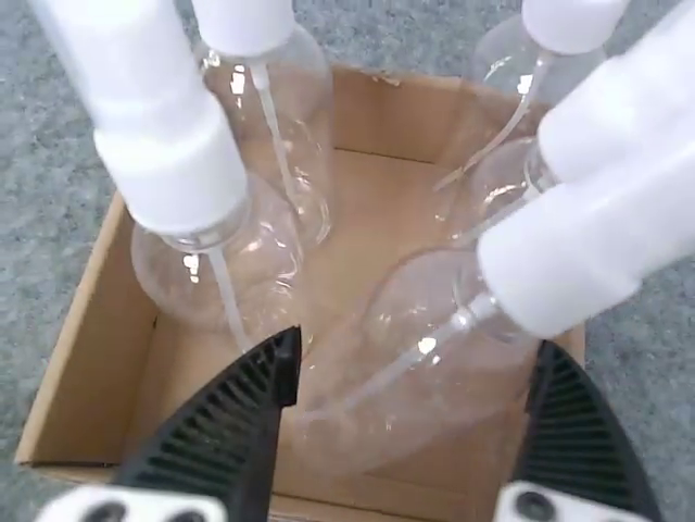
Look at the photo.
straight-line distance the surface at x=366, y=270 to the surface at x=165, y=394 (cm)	11.1
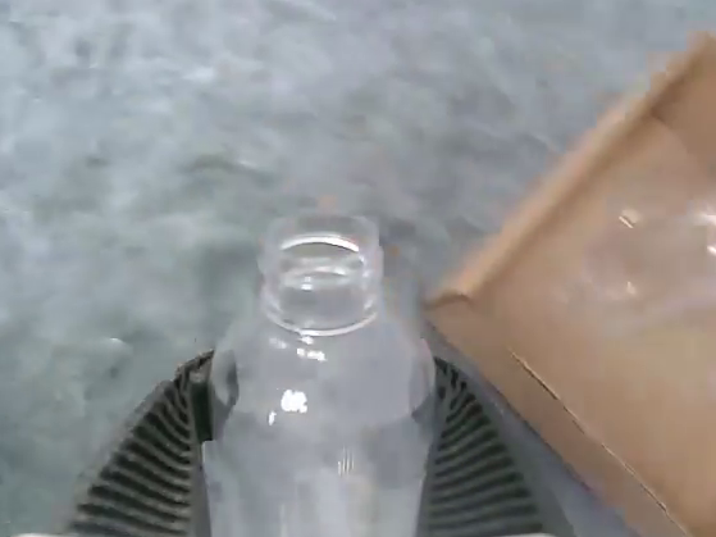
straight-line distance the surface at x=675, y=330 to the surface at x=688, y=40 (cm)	14.5
